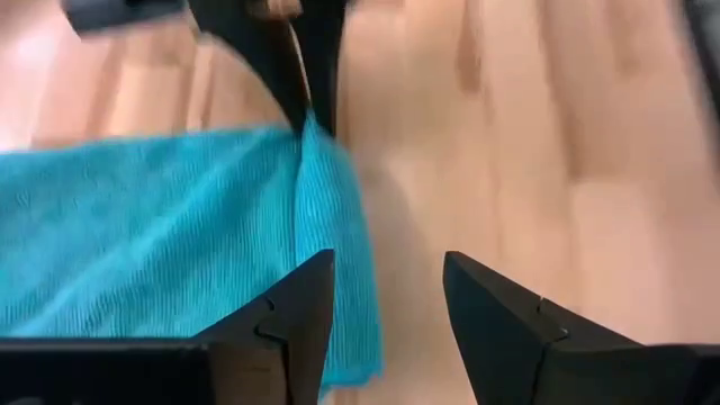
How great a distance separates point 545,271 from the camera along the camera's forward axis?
19.4cm

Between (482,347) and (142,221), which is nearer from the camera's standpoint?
(482,347)

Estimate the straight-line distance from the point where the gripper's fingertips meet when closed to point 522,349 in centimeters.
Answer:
4.9

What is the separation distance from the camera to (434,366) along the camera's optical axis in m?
0.175

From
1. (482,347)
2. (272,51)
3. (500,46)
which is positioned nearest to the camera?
(482,347)

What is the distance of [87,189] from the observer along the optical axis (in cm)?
19.6

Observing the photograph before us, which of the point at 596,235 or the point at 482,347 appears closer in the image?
the point at 482,347

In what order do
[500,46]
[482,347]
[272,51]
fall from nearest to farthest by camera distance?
[482,347]
[272,51]
[500,46]

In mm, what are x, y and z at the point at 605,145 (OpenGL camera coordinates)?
(146, 36, -217)

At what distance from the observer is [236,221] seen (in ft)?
0.627

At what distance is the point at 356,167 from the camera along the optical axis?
0.682 feet

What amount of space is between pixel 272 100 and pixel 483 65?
0.134 metres

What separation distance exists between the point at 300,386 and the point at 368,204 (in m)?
0.137

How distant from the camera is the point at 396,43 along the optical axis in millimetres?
233

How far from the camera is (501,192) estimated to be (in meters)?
0.206

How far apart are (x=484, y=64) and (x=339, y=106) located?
0.097 m

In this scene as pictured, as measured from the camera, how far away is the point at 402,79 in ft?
0.740

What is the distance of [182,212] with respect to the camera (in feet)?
0.616

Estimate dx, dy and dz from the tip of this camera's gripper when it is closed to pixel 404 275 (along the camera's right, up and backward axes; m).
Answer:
(0.011, -0.017, -0.080)

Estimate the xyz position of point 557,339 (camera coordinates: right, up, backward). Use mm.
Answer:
(32, -22, -59)

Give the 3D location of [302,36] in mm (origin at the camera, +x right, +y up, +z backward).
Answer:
(-28, 79, -169)

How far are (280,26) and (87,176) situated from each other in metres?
0.136

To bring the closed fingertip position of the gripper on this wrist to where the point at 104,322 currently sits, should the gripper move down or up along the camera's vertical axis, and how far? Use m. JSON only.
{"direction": "down", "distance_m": 0.036}

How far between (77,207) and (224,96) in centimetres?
10.0

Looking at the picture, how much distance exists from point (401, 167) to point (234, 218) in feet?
0.313

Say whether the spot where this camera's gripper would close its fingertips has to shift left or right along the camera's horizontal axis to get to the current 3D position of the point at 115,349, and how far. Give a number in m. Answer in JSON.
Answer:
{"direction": "left", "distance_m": 0.034}
